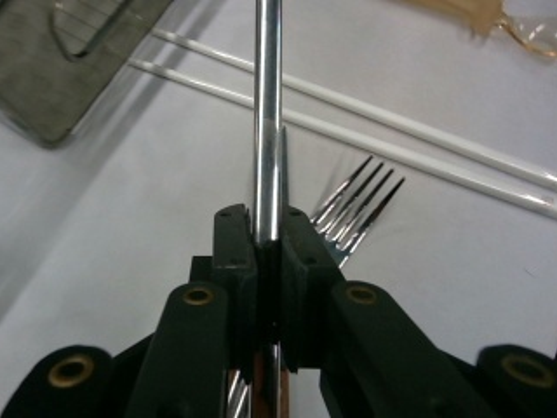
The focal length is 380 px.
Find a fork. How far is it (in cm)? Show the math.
Pixel: (342, 222)
Endpoints: (331, 193), (372, 223)
Apparent size = √((372 − 331)² + (223 − 193)²) = 51 px
Actual size ≈ 2.4 cm
Depth = focal length × actual size ÷ apparent size = 380 × 2.4 ÷ 51 = 17.9 cm
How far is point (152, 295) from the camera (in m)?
0.170
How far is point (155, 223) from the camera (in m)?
0.179
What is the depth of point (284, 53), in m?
0.204
